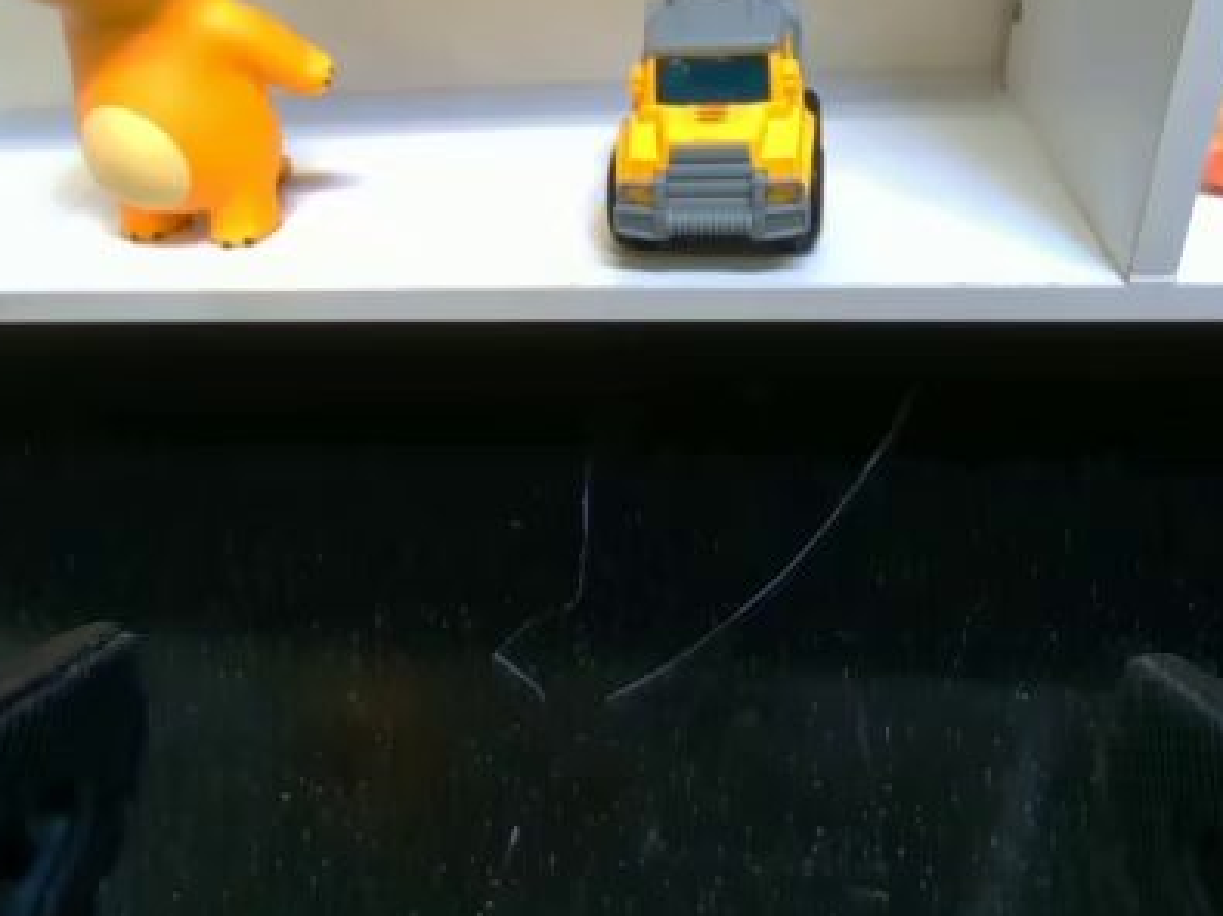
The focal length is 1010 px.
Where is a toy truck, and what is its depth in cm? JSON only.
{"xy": [713, 165], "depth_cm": 28.1}
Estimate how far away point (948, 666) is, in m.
0.289
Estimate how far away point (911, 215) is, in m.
0.325
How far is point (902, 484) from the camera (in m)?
0.357
